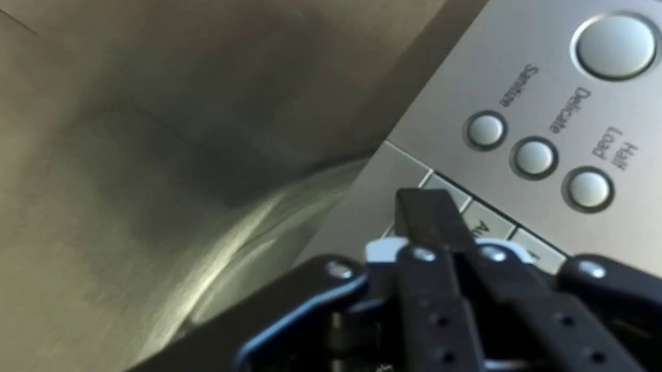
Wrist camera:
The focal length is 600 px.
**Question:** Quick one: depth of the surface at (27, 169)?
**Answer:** Its depth is about 0.794 m.

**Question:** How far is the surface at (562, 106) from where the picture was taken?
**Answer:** It's about 0.180 m away.

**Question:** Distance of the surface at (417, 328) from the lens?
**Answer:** I'd estimate 0.097 m.

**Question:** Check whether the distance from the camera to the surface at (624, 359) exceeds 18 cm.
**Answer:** nope

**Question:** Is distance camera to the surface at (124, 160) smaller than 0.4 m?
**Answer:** nope

